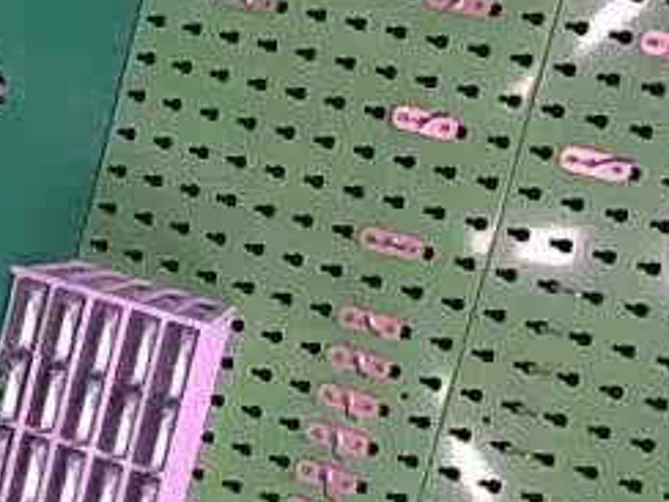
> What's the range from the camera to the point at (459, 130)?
0.741 m
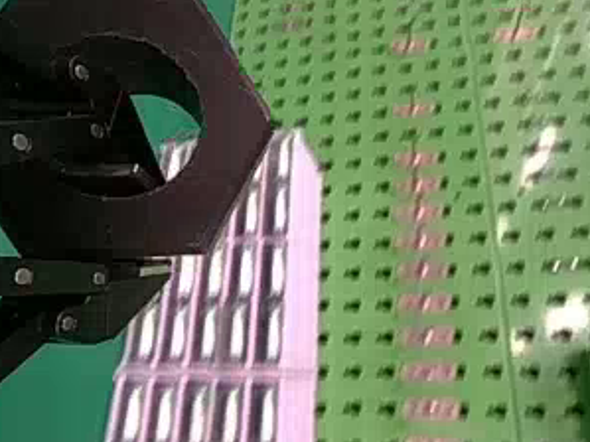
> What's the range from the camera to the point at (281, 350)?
0.508 m
